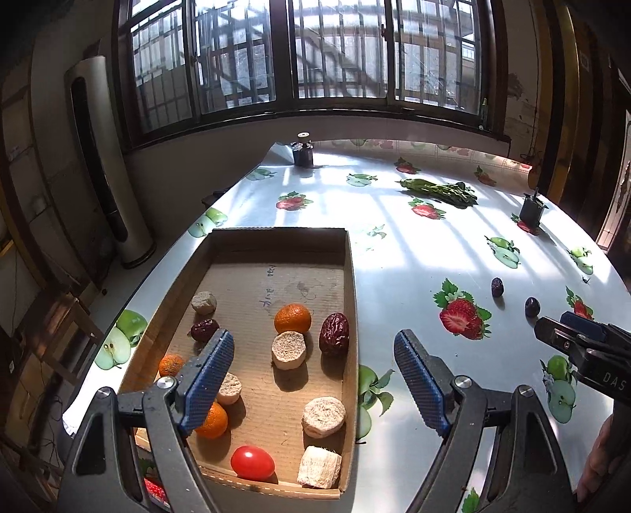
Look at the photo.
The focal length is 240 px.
(1) Identify whichever of the cherry tomato and the shallow cardboard tray lies farther from the camera.
A: the cherry tomato
B: the shallow cardboard tray
Solution: B
(2) What does the wrinkled red date measure across?
A: 2.6 centimeters
B: 4.4 centimeters
C: 7.4 centimeters
D: 1.5 centimeters
Solution: A
(3) For this image, determine the depth of the wrinkled red date.
A: 31.4 centimeters
B: 13.9 centimeters
C: 9.2 centimeters
D: 20.9 centimeters
Solution: D
